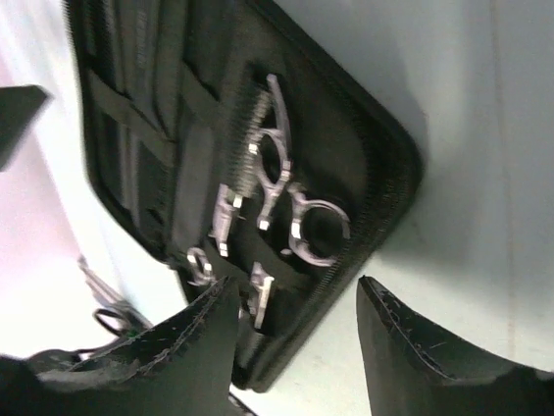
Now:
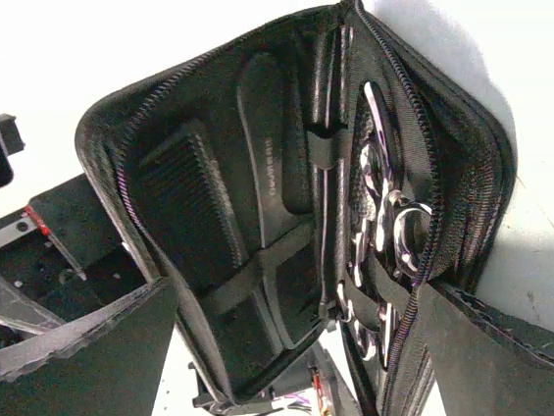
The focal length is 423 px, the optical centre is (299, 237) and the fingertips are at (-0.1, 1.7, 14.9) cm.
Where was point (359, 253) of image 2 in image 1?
[228, 226]
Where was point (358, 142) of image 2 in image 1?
[244, 124]
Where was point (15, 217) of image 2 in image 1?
out of view
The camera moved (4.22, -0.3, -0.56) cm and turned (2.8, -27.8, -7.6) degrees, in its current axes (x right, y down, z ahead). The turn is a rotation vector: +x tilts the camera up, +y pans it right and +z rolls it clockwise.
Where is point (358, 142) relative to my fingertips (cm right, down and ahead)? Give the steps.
Match in image 1: (244, 124)
Lens distortion: small
Corrected for the turn = (244, 124) rotated by (-2.8, 27.8, 7.6) degrees = (471, 147)
Shift in x = 471 - 358 = 113 px
Pixels from centre = 471 - 299 = 172 px
Depth = (focal length * move right - pixels from centre * move ahead) / shift = (423 * 4.22 - 172 * (-0.56)) / 113 = (1785.06 - (-96.32)) / 113 = 1881.38 / 113 = 16.6 cm
Right of the camera = (x - centre x) * depth / focal length = (358 - 299) * 16.6 / 423 = 2.3 cm
Down from the camera = (y - centre y) * depth / focal length = (142 - 237) * 16.6 / 423 = -3.7 cm
From the fingertips = (right, down, depth) - fingertips = (2.3, -3.7, 16.6) - (-0.1, 1.7, 14.9) = (2.4, -5.4, 1.7) cm
If I closed now, would that point be between the fingertips? no
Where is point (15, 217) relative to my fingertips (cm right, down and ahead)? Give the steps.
Match in image 1: out of view, so can't triangulate
Estimated depth ≈ 24.4 cm
Right of the camera ≈ -16.6 cm
Down from the camera ≈ -1.2 cm
From the fingertips = (right, down, depth) - fingertips = (-16.6, -1.2, 24.4) - (-0.1, 1.7, 14.9) = (-16.5, -2.9, 9.5) cm
If I closed now, would that point be between the fingertips? no
